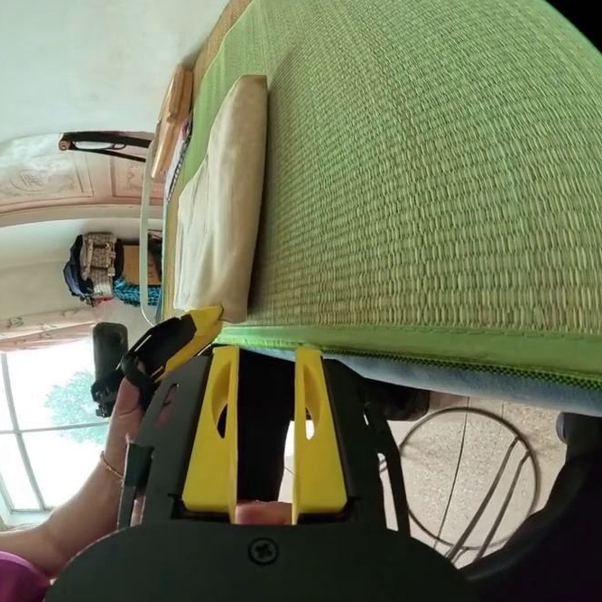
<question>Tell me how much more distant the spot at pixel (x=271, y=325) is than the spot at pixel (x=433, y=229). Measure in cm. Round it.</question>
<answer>14 centimeters</answer>
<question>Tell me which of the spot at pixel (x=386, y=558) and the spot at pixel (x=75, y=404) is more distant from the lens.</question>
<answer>The spot at pixel (x=75, y=404)</answer>
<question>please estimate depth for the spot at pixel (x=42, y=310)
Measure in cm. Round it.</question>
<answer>207 centimeters</answer>
